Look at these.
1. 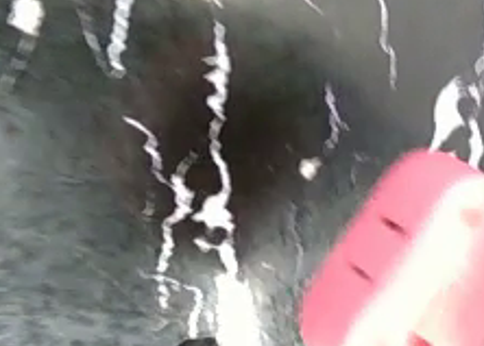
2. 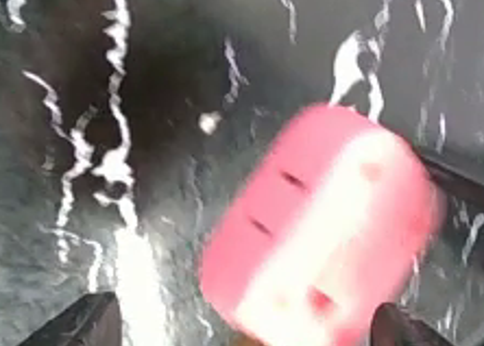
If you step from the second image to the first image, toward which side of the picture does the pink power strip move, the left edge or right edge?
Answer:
Right edge.
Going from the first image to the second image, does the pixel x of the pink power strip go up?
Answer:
No.
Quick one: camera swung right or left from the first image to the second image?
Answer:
Right.
